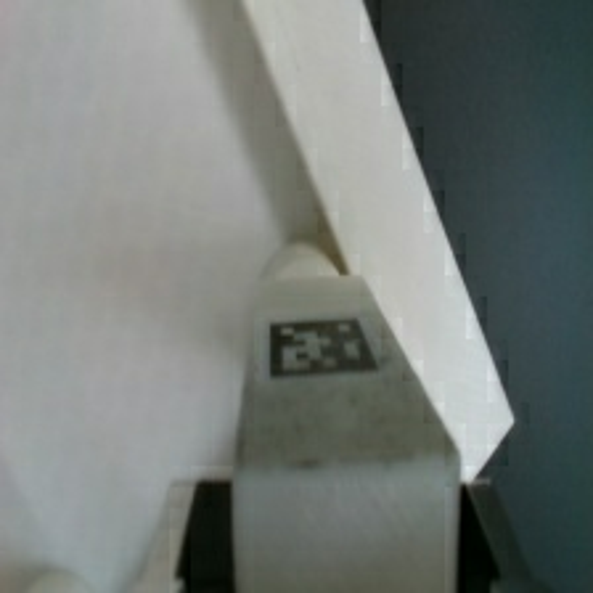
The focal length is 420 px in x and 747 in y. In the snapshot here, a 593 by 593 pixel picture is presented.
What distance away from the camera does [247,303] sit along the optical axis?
14.6cm

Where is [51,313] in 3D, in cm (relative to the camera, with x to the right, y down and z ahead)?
(-8.5, 0.4, 14.3)

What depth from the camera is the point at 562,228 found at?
15.5 centimetres

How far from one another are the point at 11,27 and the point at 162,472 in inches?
3.76

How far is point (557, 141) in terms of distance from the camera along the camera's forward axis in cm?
15.1

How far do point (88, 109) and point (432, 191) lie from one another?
11.7cm

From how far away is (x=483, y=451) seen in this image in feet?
0.424

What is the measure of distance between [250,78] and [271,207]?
0.082 feet

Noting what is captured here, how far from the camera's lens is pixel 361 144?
11.7 centimetres

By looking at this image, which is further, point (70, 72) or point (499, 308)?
point (499, 308)

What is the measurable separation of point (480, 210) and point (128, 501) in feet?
0.460

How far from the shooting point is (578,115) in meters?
0.151

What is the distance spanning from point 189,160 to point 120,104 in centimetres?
2.4

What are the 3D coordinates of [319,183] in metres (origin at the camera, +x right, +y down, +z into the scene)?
(0.005, -0.017, 0.118)

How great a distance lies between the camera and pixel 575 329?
0.521ft

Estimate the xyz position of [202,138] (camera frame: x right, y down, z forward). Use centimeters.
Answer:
(-3.3, -2.9, 13.9)

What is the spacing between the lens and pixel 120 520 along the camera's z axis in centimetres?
15.2

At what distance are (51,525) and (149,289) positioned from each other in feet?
0.201

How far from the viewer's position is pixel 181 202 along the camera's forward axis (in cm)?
14.1
